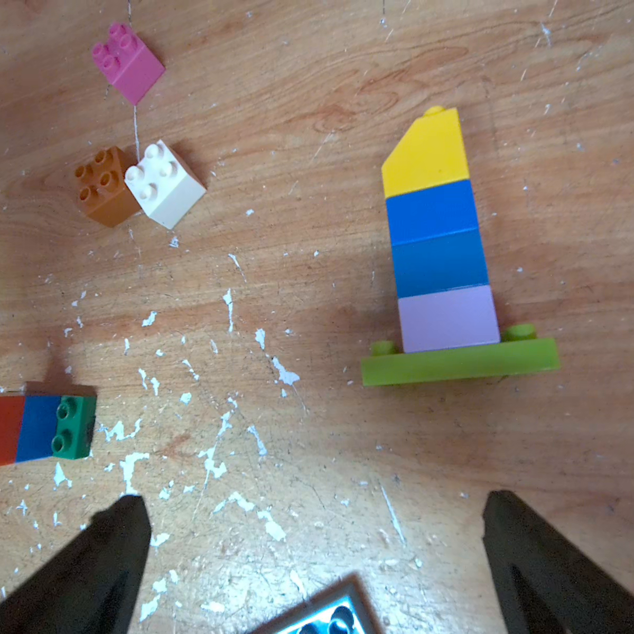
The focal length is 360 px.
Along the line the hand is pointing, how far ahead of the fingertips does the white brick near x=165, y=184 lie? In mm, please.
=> roughly 141 mm
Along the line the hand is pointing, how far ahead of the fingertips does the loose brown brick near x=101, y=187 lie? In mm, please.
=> roughly 151 mm
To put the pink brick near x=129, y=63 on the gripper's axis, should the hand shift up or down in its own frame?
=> up
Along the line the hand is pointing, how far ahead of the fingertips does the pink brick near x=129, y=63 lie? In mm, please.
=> roughly 203 mm
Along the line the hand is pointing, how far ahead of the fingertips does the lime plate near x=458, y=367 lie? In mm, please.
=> roughly 39 mm
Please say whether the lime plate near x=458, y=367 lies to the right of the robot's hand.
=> yes
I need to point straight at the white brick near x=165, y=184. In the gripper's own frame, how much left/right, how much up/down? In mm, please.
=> left 85 mm, up 57 mm
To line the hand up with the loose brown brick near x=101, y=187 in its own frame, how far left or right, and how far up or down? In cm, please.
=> left 12.6 cm, up 5.4 cm
